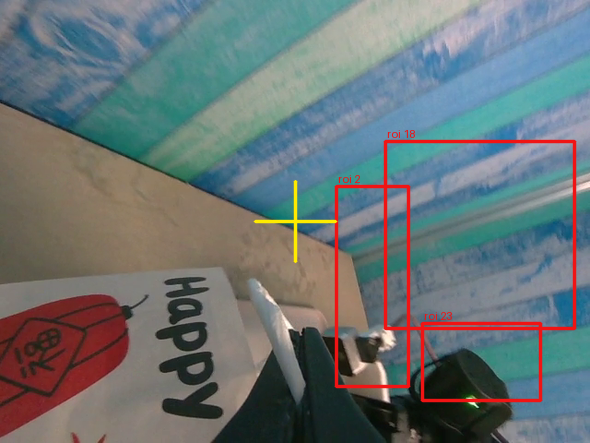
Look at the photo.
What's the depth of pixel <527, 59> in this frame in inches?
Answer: roughly 19.1 inches
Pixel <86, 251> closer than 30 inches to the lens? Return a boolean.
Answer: true
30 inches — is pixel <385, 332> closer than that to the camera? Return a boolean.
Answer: true
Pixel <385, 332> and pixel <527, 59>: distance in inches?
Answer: roughly 16.5 inches
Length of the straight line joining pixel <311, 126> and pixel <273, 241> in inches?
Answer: roughly 10.5 inches
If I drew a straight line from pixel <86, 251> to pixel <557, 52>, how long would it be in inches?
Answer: roughly 25.3 inches
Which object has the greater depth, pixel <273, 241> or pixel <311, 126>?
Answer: pixel <273, 241>
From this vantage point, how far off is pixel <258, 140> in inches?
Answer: roughly 21.0 inches
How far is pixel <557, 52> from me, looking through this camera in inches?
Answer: roughly 19.0 inches
